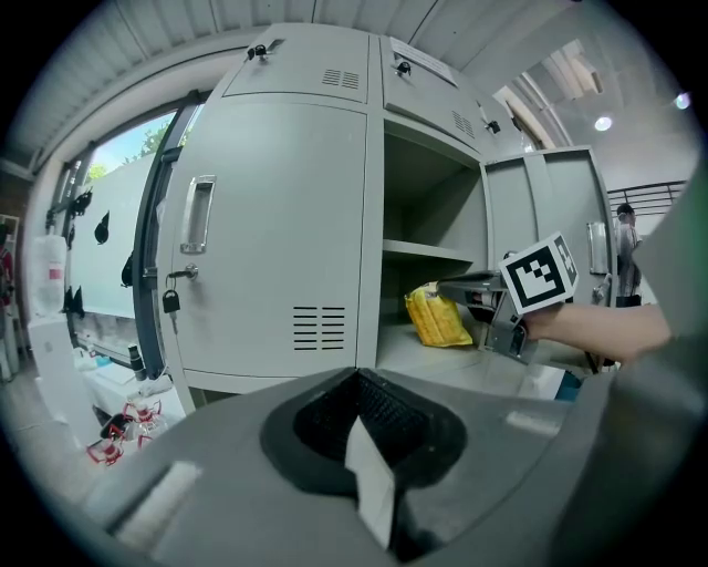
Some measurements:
Find the yellow packet. Give the pixel, then the depth in centimeters. Format: JSON
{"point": [438, 316], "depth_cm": 29}
